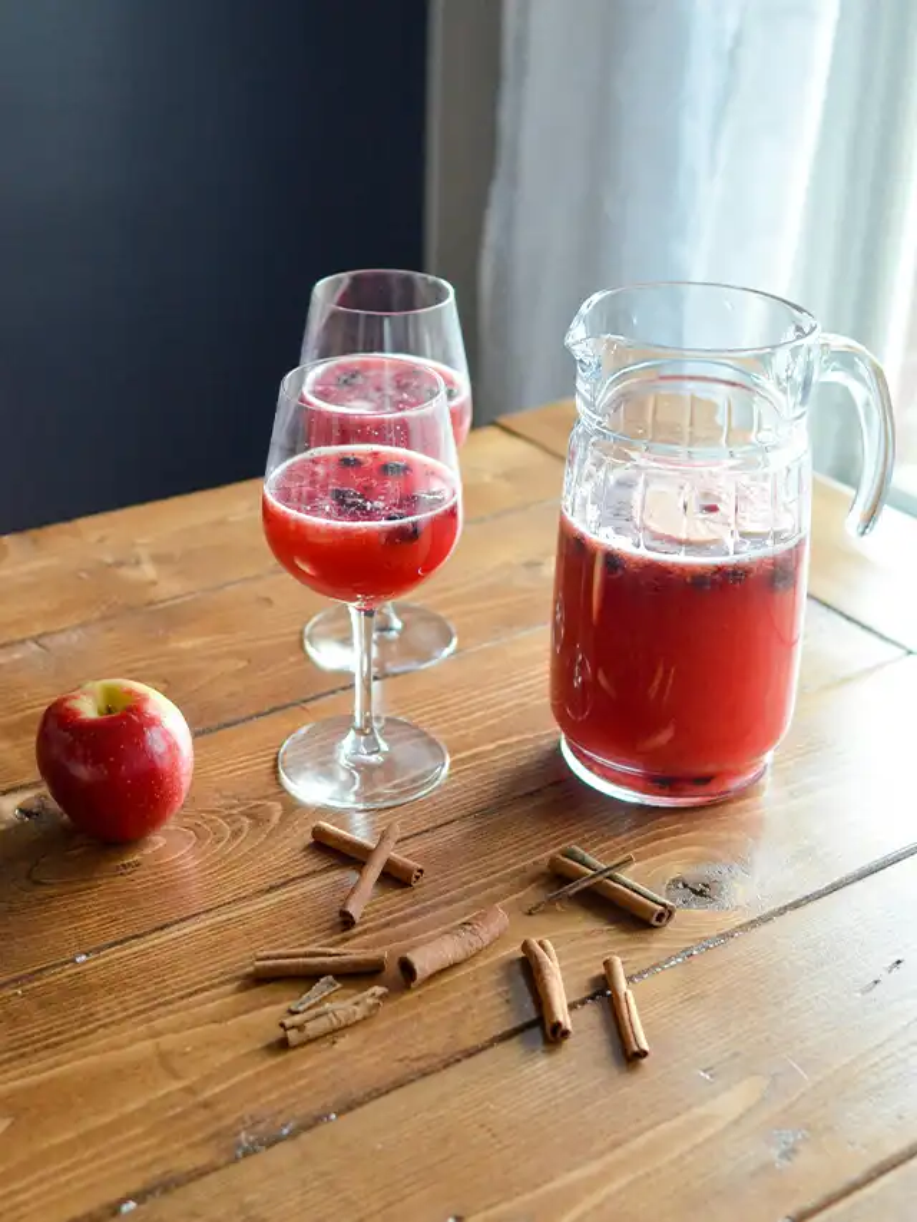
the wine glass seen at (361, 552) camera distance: 1022 mm
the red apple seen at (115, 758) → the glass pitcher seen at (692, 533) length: 282 mm
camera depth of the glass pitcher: 1010 mm
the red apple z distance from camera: 1009 mm
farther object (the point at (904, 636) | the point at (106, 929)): the point at (904, 636)
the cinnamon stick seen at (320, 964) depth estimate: 946 mm
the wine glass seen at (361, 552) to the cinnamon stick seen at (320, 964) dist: 194 mm
